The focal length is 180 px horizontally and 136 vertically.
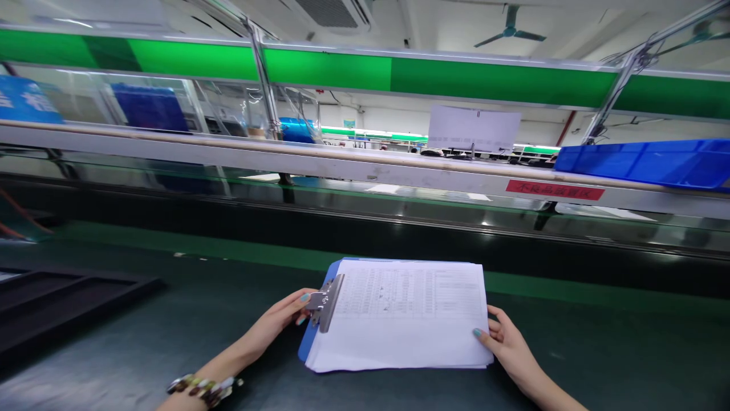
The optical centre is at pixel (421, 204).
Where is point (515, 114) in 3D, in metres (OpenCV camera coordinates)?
(0.500, -0.635, 0.946)

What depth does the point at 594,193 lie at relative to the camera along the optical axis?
33.4 centimetres

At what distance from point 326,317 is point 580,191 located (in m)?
0.565

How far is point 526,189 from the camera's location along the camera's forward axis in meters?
0.338

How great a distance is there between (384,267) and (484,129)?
96.6cm

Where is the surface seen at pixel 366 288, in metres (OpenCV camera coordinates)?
(-0.113, 0.227, 0.361)

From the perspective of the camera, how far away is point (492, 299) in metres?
0.477

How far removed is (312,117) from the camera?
2.767 meters

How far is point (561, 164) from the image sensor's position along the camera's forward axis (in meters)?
0.584

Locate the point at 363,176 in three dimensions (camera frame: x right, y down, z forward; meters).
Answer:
(-0.115, -0.072, 0.350)

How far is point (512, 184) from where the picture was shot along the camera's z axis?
33.5 centimetres

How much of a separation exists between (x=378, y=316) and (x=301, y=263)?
0.386 metres

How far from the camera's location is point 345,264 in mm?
388

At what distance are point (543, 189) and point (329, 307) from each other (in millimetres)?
500

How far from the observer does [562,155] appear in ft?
1.915

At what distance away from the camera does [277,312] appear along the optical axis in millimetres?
295
